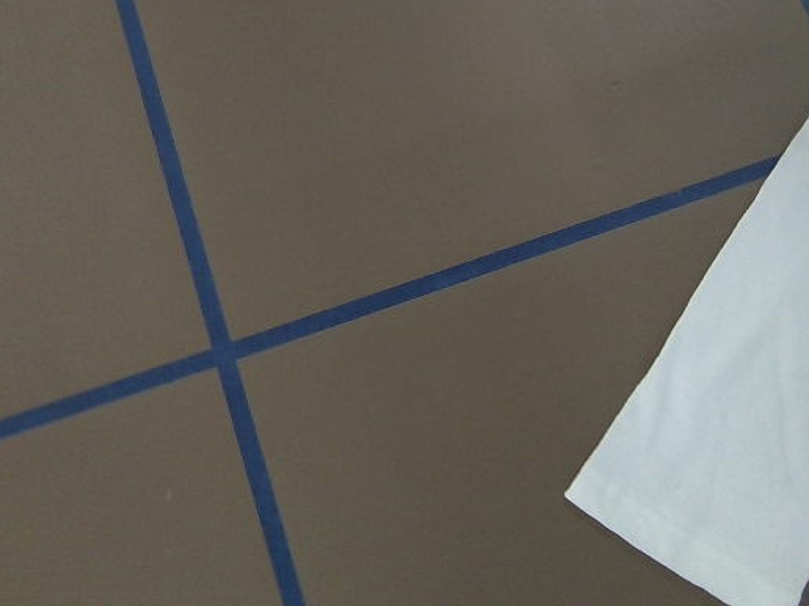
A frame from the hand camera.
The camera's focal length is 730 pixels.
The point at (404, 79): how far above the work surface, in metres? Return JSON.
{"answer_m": 0.000}
